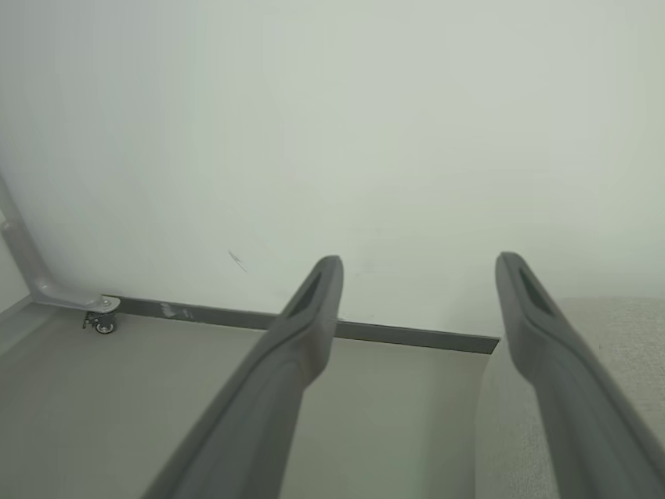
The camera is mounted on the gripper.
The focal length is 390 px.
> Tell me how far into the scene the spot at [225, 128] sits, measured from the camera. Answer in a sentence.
I'd say 65.5 centimetres.
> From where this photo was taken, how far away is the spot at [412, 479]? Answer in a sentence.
The depth is 56.6 centimetres.
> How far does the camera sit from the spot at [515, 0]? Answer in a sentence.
Its depth is about 43.1 centimetres.
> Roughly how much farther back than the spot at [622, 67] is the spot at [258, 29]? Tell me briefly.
Looks like 13.3 centimetres.
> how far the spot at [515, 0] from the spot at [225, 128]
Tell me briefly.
Roughly 45.5 centimetres.
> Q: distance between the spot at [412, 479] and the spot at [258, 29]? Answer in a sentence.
It's about 68.4 centimetres.
